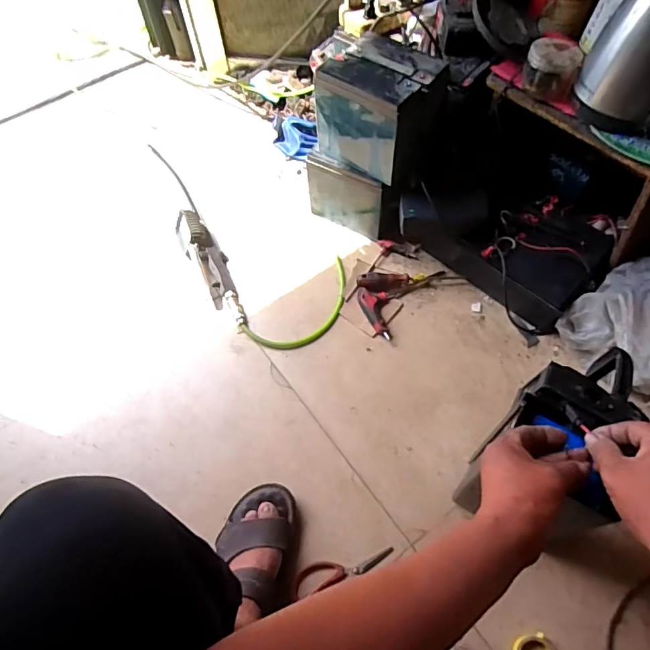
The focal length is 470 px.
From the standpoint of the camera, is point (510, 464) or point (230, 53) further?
point (230, 53)

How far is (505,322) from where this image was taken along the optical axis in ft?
3.070

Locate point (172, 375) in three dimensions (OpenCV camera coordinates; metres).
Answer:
(-0.290, 0.096, 0.899)

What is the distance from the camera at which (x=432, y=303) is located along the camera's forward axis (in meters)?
0.975

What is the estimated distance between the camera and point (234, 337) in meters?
0.947

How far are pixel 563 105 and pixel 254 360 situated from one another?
0.726 meters

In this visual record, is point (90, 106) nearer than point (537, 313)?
No

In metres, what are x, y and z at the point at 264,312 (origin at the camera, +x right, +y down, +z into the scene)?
(-0.125, -0.026, 0.977)

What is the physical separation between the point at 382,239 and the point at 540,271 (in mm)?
331

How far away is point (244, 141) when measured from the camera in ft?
4.179

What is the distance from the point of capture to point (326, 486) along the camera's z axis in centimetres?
80.2

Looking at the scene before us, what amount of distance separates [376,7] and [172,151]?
2.016 feet

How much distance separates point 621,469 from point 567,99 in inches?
27.40

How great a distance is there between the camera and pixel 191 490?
82.4 centimetres

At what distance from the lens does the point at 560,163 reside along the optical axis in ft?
3.091

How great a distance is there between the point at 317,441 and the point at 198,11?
1226 mm

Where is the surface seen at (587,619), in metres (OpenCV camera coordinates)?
(0.385, 0.432, 0.693)

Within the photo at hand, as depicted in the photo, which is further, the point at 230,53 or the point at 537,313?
the point at 230,53

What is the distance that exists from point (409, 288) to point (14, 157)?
116.5 centimetres

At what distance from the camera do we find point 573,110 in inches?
32.11

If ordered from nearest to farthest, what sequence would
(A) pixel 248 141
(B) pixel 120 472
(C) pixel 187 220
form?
(B) pixel 120 472, (C) pixel 187 220, (A) pixel 248 141

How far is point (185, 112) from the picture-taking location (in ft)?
4.561

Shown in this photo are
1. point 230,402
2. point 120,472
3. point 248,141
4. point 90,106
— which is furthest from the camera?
point 90,106
